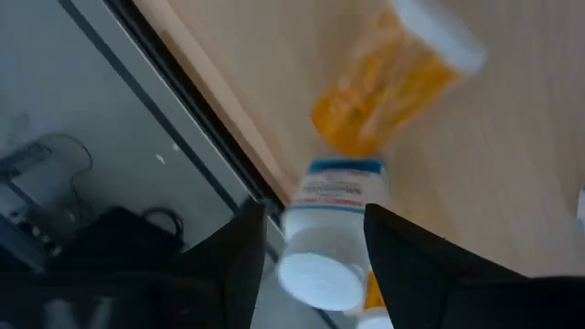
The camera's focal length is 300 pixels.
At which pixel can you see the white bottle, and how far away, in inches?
(x=331, y=228), 5 inches

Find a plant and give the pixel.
I don't see a plant.

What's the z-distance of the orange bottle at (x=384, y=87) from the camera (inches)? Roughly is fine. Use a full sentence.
Looking through the camera, the orange bottle at (x=384, y=87) is about 5 inches away.

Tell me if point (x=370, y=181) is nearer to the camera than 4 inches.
no

